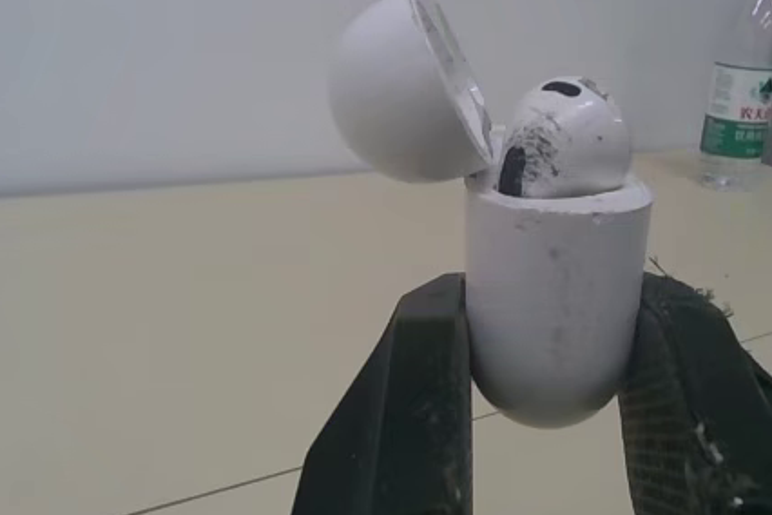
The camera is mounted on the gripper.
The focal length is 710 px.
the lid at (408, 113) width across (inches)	0.6
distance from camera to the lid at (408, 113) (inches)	2.7
